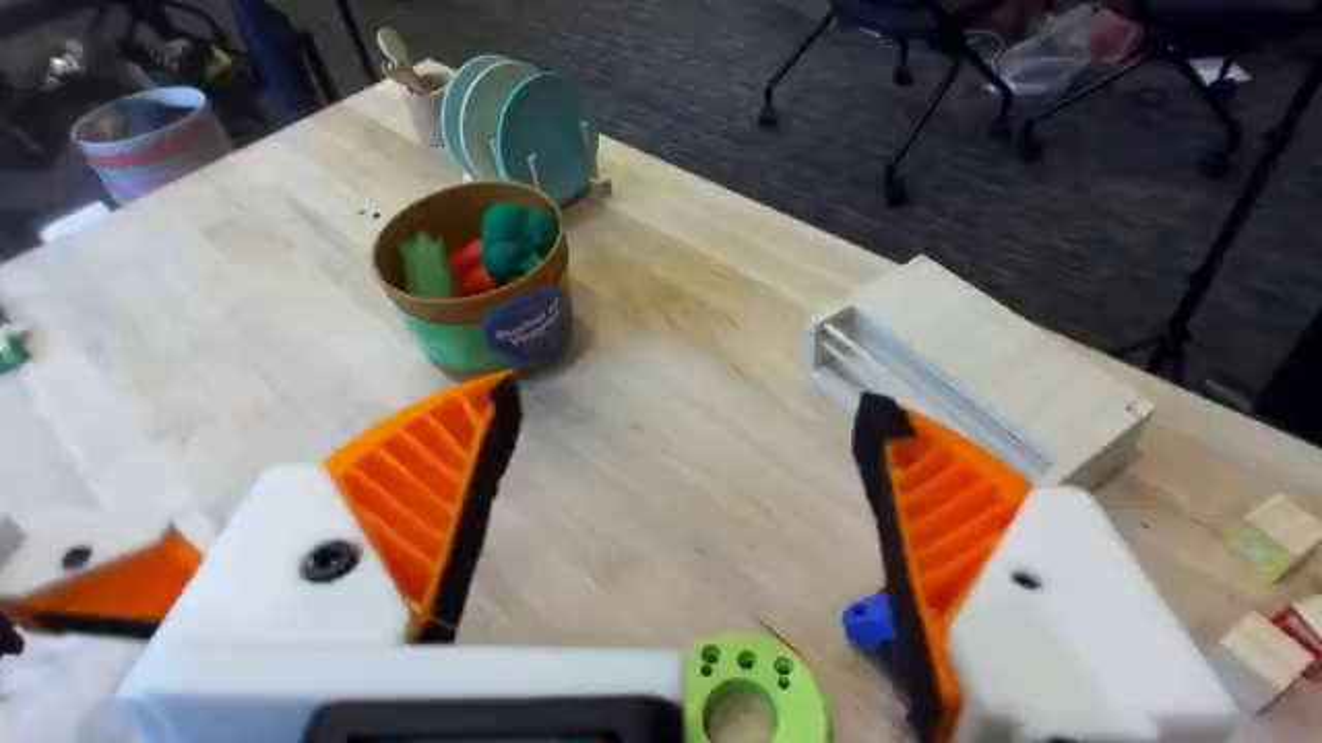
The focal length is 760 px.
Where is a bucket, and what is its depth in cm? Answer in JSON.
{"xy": [488, 331], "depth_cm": 51.4}
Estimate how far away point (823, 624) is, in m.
0.423
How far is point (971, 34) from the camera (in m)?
2.764
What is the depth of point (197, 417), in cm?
57.5
